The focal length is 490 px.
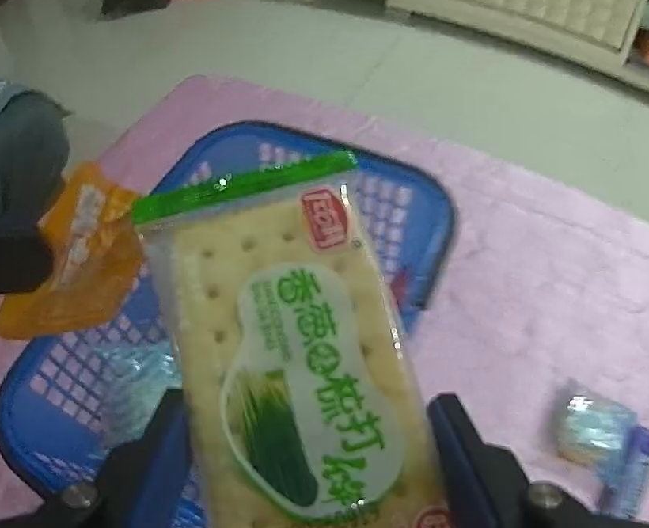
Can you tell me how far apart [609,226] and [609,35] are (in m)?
1.135

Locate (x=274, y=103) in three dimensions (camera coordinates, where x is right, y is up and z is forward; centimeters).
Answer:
(-5.6, 18.2, 52.7)

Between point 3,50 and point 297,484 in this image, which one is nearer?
point 297,484

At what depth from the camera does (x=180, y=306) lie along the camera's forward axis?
12.9 cm

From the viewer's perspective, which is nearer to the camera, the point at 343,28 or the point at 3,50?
the point at 343,28

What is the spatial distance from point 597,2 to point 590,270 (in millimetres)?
1173

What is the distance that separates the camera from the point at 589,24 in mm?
1161

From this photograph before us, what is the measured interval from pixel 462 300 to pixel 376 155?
0.151m

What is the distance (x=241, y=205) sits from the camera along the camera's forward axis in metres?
0.142

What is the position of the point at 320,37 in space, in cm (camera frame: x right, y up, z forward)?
(-1.0, 69.5, 137.9)

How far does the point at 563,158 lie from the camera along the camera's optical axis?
3.511 ft

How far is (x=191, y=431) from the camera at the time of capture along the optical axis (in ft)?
0.377

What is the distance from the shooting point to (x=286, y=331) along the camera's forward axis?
0.125 meters

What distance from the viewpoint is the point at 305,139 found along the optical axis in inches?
11.89

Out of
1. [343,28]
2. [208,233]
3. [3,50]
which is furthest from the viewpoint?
[3,50]

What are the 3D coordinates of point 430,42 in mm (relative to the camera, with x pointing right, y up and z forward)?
(325, 678, 1353)

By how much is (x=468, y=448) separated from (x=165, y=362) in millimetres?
222

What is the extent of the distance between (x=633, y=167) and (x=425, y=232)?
111.5 cm

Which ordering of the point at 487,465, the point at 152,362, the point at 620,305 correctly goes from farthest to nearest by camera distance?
the point at 620,305 → the point at 152,362 → the point at 487,465

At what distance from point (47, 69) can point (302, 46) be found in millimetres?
913

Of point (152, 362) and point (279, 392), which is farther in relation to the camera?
point (152, 362)

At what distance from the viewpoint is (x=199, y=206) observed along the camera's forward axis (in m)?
0.142

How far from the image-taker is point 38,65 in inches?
56.67
